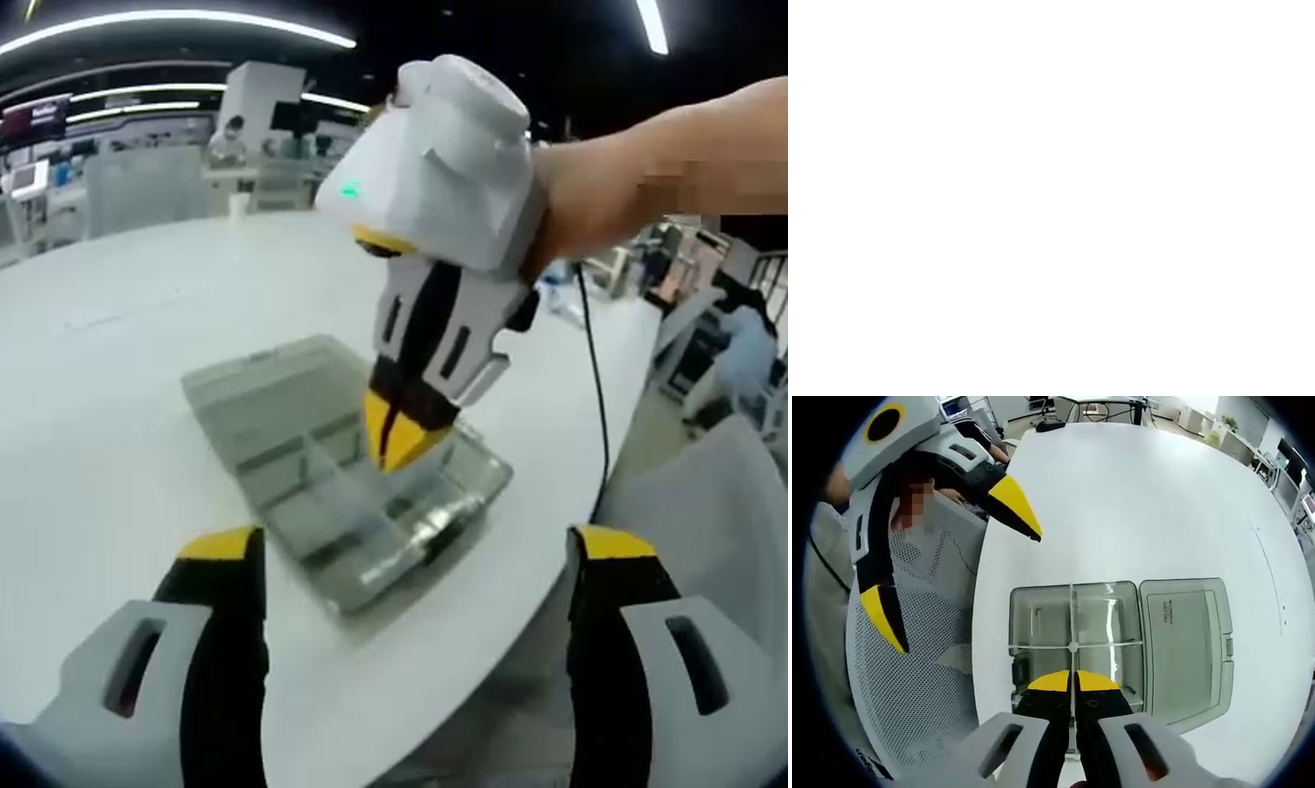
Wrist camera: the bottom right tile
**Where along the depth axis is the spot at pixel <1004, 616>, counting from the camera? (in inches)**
7.9 in

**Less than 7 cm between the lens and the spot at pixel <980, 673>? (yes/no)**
no

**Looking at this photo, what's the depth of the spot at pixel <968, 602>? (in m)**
0.236 m

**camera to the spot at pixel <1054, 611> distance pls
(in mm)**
193 mm

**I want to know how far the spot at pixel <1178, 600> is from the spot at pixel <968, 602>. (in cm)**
28.1 cm

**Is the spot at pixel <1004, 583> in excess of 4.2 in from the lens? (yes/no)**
yes

